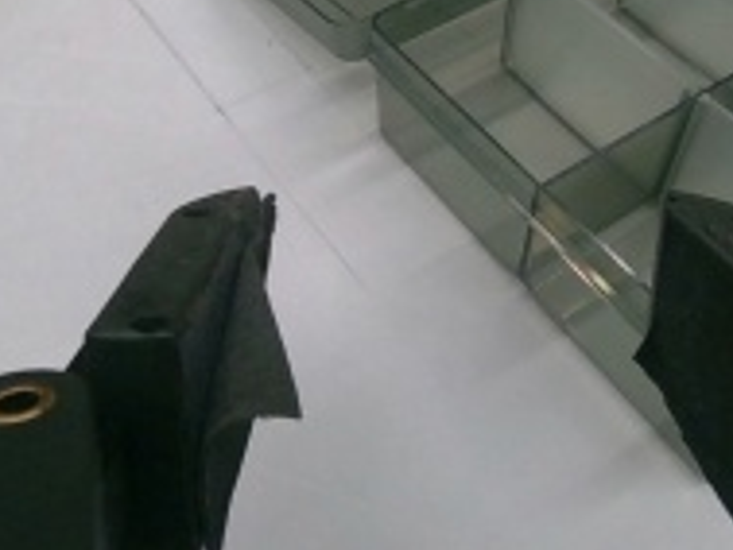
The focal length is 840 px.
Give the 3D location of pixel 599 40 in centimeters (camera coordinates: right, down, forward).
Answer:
(5.9, -5.9, 20.9)

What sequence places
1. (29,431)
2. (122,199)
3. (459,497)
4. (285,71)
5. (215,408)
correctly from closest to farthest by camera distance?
(29,431)
(215,408)
(459,497)
(122,199)
(285,71)

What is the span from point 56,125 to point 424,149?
4.27 inches

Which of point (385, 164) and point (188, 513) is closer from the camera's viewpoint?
point (188, 513)

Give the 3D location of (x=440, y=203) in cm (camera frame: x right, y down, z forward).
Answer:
(2.0, -1.9, 22.6)

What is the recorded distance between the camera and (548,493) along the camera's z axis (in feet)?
0.603

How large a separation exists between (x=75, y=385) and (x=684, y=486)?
15.1 centimetres

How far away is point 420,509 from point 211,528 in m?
0.106

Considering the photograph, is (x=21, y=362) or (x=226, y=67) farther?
(x=226, y=67)

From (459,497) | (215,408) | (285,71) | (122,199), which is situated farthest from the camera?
(285,71)

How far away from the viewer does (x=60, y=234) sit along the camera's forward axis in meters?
0.222

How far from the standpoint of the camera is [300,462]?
18.8 cm

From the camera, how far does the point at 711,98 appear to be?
0.617 ft

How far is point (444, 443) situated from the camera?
0.624 feet

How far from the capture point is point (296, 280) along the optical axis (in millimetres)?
213

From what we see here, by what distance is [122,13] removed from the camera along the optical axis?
26.8cm

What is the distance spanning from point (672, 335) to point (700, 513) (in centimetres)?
10.1

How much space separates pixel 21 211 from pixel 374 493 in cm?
12.1

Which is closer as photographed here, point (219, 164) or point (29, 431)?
point (29, 431)

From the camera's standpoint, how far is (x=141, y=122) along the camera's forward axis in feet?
0.797

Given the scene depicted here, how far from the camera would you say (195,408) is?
3.13 inches

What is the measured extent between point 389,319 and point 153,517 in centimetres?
13.2

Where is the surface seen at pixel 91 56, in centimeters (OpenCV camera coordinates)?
(-8.6, -6.8, 25.8)
